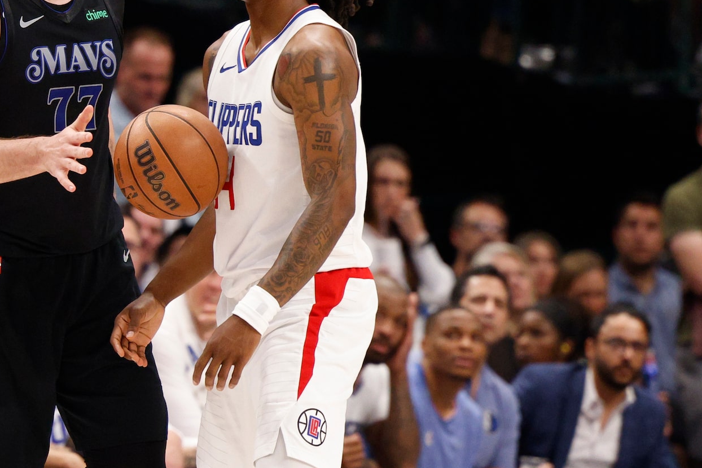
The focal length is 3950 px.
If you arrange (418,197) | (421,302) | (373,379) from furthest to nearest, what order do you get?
(418,197) → (421,302) → (373,379)

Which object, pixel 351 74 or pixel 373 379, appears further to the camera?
pixel 373 379

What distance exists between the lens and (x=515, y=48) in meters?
24.1

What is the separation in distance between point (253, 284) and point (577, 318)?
1081 cm

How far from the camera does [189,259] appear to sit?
10.8 meters

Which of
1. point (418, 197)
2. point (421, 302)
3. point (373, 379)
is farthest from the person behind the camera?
point (418, 197)

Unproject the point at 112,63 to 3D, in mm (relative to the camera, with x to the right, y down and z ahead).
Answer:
(-648, -462, 10703)

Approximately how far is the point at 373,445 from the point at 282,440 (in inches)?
312

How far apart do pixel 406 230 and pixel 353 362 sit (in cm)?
1172

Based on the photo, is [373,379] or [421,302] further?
[421,302]

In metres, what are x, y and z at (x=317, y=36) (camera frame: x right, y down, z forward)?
(-0.09, -0.51, 10.25)

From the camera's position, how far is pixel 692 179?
71.5 ft

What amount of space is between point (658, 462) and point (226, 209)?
8.97m

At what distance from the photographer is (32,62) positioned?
404 inches

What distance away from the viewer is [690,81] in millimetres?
23362

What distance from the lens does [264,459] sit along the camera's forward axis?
33.1 feet

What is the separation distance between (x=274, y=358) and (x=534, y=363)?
10.2 metres

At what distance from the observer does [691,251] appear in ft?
70.0

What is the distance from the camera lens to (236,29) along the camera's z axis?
10983 millimetres

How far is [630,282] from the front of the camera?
72.3 ft

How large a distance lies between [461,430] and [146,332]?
8.49 m

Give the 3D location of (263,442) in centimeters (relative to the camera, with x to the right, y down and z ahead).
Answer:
(-22, 54, 1010)

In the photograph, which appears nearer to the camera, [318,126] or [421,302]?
[318,126]
